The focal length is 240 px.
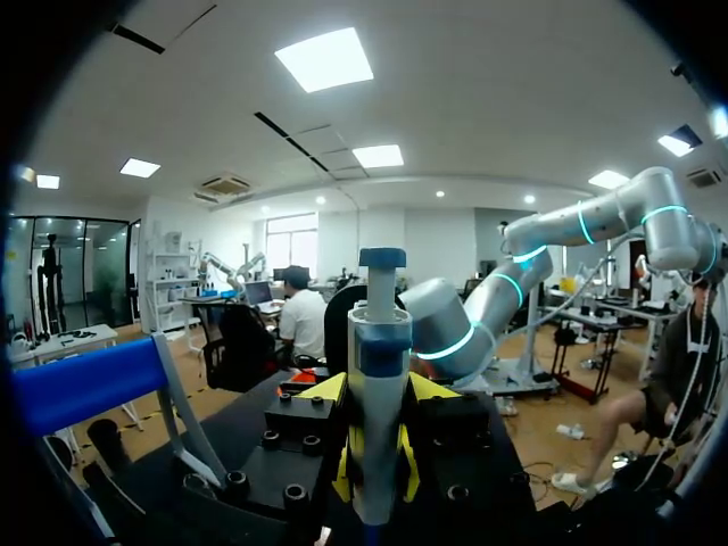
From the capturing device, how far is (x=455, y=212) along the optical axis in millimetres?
5081

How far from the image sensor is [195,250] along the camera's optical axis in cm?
387.8

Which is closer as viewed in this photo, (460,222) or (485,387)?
(485,387)

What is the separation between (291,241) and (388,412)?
19.727 feet

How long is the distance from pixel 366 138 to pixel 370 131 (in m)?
0.158

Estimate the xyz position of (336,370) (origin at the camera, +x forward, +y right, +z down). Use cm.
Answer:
(19.1, -3.3, 7.1)

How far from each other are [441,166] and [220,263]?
10.712 feet

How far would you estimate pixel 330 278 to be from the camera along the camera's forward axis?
17.750 feet

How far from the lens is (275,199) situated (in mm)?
4241

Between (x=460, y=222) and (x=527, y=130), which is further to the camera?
(x=460, y=222)

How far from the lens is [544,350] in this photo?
2758 mm

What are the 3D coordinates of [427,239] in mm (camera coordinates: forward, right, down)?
(5193, 1139, -1001)

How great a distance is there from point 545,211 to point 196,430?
245.73 inches

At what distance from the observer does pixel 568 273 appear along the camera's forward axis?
446.1 cm

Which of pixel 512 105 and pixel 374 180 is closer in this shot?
pixel 512 105

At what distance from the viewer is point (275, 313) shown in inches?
77.87

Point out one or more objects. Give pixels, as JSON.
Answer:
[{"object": "pipette", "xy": [375, 375]}]

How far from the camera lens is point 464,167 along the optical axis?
10.287 feet
